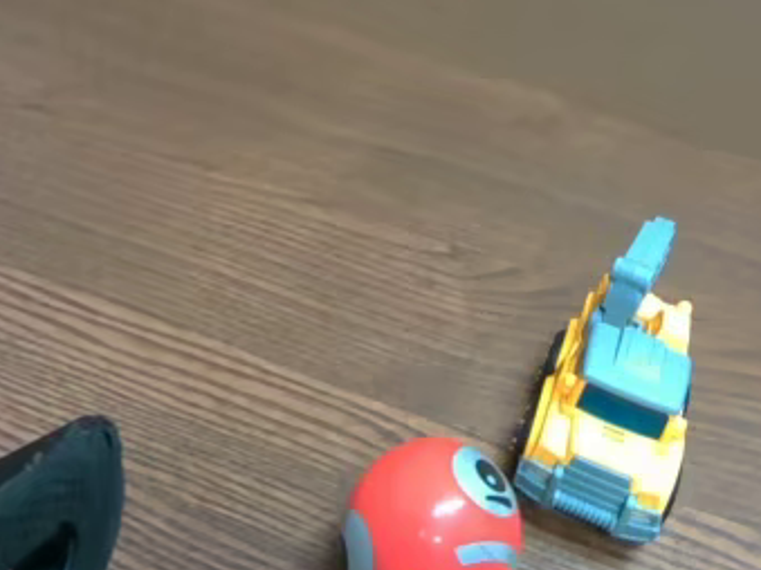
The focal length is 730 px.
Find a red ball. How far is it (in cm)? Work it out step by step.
Location: (432, 517)
Opposite edges: (346, 518), (519, 518)
Apparent span = 519 - 346 = 173 px
Physical span ~ 5.3 cm
Distance = focal length * physical span / apparent span = 730 * 5.3 / 173 = 22.4 cm
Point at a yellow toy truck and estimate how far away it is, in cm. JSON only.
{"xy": [611, 398], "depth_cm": 26.5}
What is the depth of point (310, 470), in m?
0.280
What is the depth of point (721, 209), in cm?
52.9
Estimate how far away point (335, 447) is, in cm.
29.0
